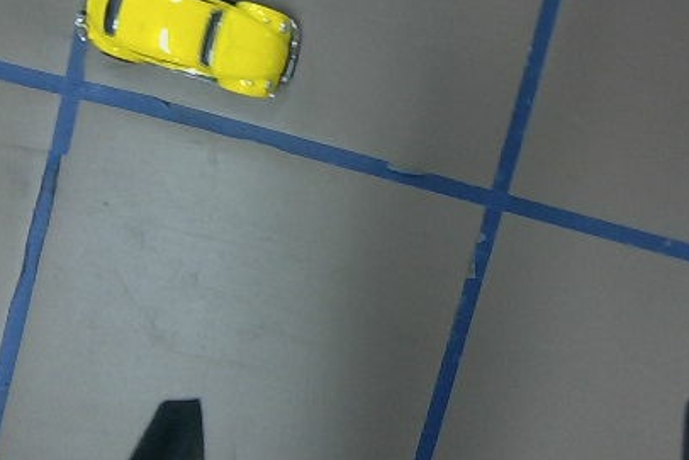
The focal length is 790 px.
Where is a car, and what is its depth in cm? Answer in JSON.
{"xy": [143, 19], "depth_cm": 39.5}
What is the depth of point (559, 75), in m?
0.444
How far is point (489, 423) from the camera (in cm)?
46.1
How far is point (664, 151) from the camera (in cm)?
45.0
